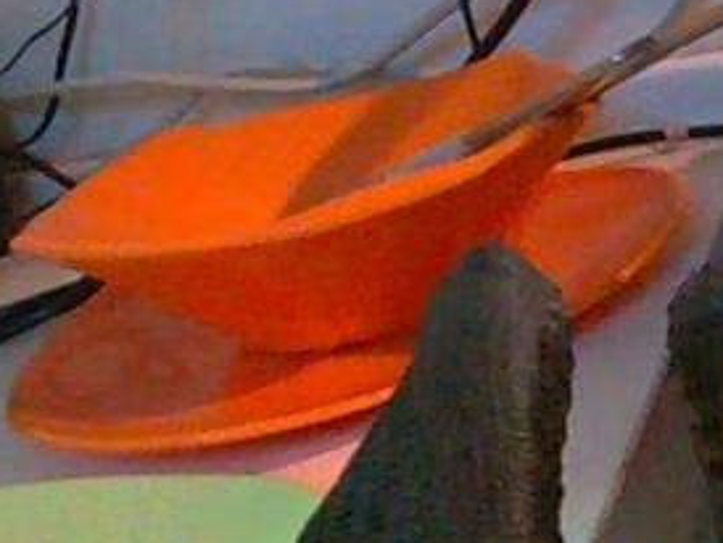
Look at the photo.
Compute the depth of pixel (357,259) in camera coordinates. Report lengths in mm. Pixel (357,259) sits about 281 mm away.
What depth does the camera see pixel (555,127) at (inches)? Maybe 11.5 in.
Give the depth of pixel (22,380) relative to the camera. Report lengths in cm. It's roughly 36.8 cm from the lens.
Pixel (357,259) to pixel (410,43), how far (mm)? About 223 mm apart.
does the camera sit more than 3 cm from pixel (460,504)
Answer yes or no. yes
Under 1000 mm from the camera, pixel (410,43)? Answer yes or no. yes
